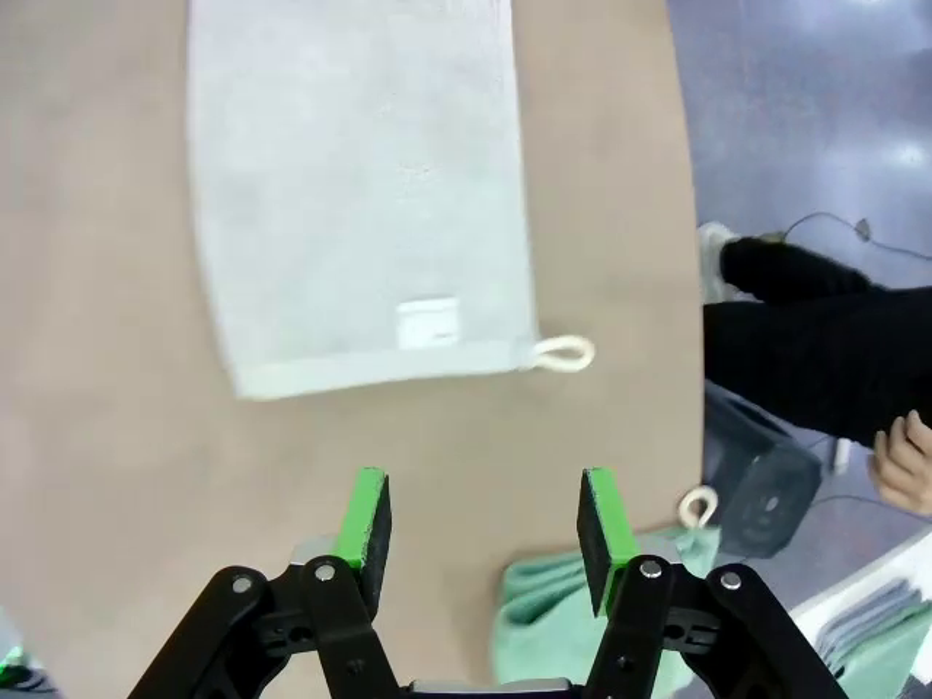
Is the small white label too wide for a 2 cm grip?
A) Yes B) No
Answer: A
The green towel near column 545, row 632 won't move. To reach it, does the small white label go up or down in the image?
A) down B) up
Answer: A
